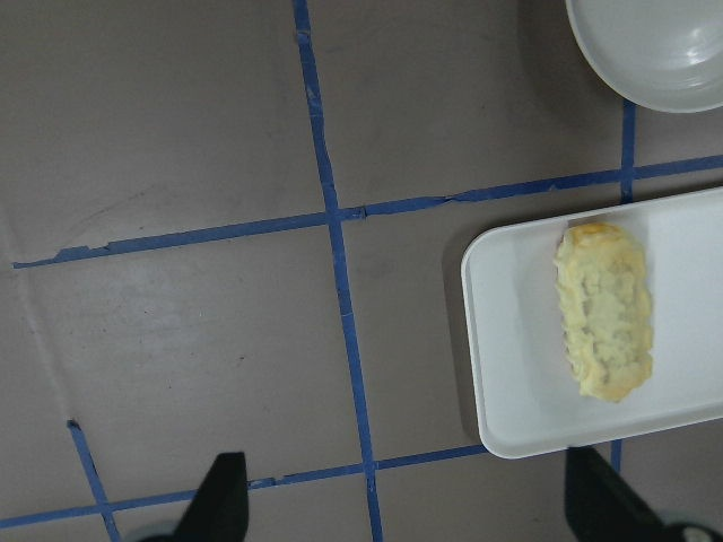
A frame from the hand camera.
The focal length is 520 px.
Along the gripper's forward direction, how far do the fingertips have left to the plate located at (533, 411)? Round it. about 31 cm
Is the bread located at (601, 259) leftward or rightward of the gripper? right
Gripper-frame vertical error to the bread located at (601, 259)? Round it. 5 cm up
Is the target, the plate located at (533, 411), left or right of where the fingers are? right
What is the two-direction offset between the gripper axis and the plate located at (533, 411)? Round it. 14 cm right / 10 cm down
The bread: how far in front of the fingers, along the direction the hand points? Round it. about 24 cm
